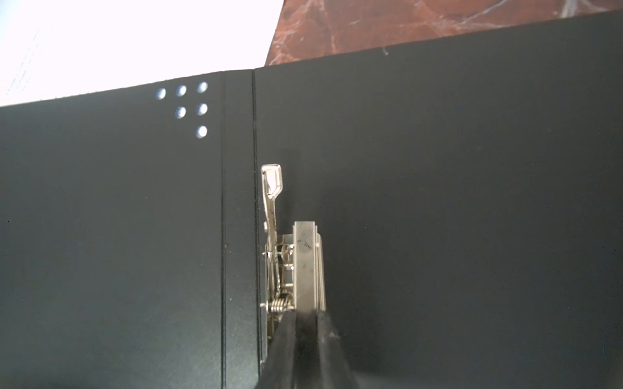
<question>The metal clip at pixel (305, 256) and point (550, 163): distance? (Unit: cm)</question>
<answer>Close to 13.4 centimeters.</answer>
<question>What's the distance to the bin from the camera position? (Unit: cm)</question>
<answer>I don't see any bin in this image.</answer>
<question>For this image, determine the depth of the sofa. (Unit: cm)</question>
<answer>No sofa in view, so I can't say.</answer>
